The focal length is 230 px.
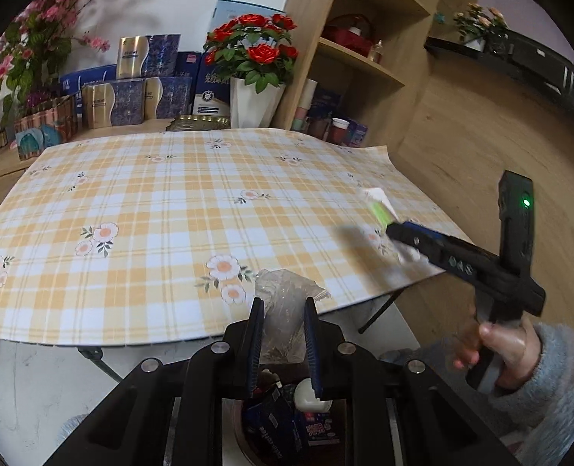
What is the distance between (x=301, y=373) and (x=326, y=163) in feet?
1.73

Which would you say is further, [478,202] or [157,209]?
[478,202]

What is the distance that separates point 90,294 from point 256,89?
0.57m

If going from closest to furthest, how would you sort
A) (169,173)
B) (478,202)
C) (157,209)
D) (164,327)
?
(164,327) < (157,209) < (169,173) < (478,202)

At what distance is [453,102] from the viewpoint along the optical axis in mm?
623

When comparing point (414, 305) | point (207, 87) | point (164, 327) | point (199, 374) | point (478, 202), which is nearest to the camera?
point (199, 374)

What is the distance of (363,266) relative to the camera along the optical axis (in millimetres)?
334

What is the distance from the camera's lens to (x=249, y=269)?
0.27 metres

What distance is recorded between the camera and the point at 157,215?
0.29 metres

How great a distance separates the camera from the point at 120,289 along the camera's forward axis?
196 millimetres

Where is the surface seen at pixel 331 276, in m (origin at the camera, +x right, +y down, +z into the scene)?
(0.059, 0.057, 0.300)

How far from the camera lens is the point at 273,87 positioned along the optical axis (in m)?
0.59

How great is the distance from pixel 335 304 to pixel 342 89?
1.08m

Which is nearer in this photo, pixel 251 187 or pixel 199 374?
pixel 199 374

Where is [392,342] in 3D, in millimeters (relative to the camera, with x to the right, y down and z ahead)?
(432, 439, 803)

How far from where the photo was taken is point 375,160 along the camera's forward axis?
0.84 m

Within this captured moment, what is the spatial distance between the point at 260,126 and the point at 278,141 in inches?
4.18

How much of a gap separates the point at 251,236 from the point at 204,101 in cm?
72.8

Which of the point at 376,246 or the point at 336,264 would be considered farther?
the point at 376,246

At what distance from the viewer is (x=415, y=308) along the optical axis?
2.825 feet

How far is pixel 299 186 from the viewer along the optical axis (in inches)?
18.29

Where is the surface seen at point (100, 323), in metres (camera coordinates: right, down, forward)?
(-0.182, 0.086, 0.160)

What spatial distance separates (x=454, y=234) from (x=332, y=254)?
0.49 m
